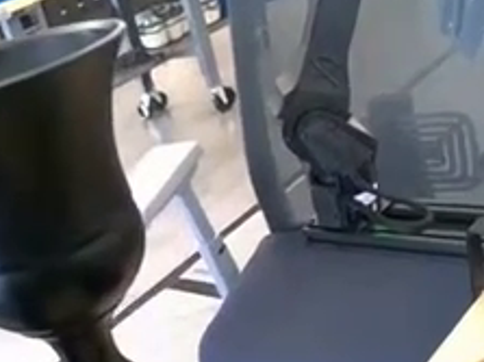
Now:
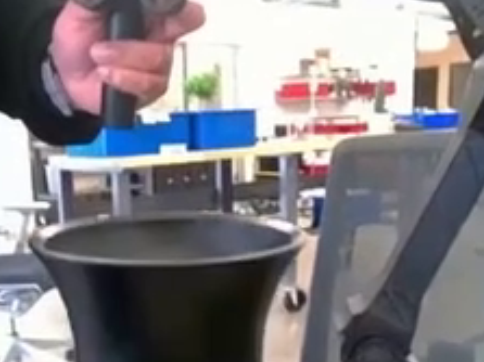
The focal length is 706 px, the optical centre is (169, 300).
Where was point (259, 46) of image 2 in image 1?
out of view
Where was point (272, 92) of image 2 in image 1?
out of view
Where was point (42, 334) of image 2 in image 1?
out of view
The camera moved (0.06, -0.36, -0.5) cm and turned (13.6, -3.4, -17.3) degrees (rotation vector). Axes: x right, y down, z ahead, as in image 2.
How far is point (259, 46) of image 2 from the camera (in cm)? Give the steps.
Same point in image 1: out of view, so can't triangulate
Estimated depth ≈ 440.8 cm
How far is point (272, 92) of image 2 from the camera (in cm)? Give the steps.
Same point in image 1: out of view, so can't triangulate
Estimated depth ≈ 449.6 cm
